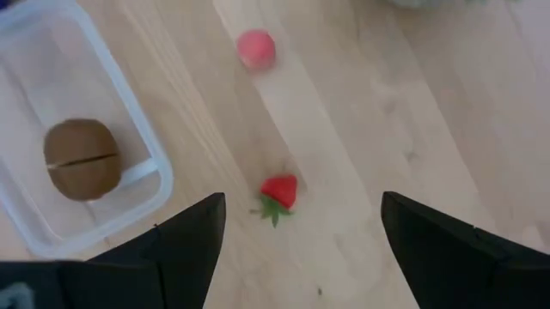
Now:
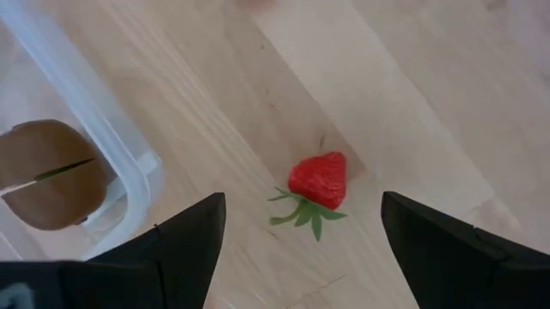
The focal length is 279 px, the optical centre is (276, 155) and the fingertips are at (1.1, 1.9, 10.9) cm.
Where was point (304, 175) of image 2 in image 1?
[272, 186]
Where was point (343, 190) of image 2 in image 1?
[294, 198]
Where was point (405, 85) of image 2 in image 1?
[336, 139]
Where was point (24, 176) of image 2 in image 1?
[72, 158]
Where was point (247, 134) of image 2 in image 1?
[235, 154]
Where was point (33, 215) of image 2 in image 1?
[71, 188]
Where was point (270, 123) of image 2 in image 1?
[252, 149]
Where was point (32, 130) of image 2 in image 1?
[79, 125]
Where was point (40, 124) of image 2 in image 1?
[86, 122]
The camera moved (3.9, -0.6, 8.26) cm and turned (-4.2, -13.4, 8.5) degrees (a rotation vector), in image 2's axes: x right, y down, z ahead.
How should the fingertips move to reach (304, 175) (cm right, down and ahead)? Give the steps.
Same point in image 1: (272, 186)
Lens distortion: small
With the camera's turn undone = (272, 186) rotated by (4.2, 13.4, -8.5) degrees = (341, 161)
Parallax in x = 341 − 304 = 37 px
Pixels from centre = 341 − 276 = 65 px
Depth = (focal length × move right − pixels from centre × move ahead) ÷ parallax = (279 × 3.9 − 65 × 8.26) ÷ 37 = (1088.1 − 536.9) ÷ 37 = 551.2 ÷ 37 = 14.9 cm
Right of the camera = (x − centre x) × depth ÷ focal length = (304 − 276) × 14.9 ÷ 279 = 1.5 cm
Down from the camera = (y − centre y) × depth ÷ focal length = (175 − 155) × 14.9 ÷ 279 = 1.1 cm
Offset = (right, down, depth) − fingertips = (1.5, 1.1, 14.9) − (1.1, 1.9, 10.9) = (0.4, -0.8, 4.0) cm
Between the fingers? no
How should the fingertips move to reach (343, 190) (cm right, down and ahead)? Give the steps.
Same point in image 1: (294, 198)
Lens distortion: small
With the camera's turn undone = (294, 198) rotated by (4.2, 13.4, -8.5) degrees = (366, 171)
Parallax in x = 366 − 343 = 23 px
Pixels from centre = 366 − 276 = 90 px
Depth = (focal length × move right − pixels from centre × move ahead) ÷ parallax = (279 × 3.9 − 90 × 8.26) ÷ 23 = (1088.1 − 743.4) ÷ 23 = 344.7 ÷ 23 = 15.0 cm
Right of the camera = (x − centre x) × depth ÷ focal length = (343 − 276) × 15.0 ÷ 279 = 3.6 cm
Down from the camera = (y − centre y) × depth ÷ focal length = (190 − 155) × 15.0 ÷ 279 = 1.9 cm
Offset = (right, down, depth) − fingertips = (3.6, 1.9, 15.0) − (1.1, 1.9, 10.9) = (2.5, 0.0, 4.1) cm
Between the fingers? no
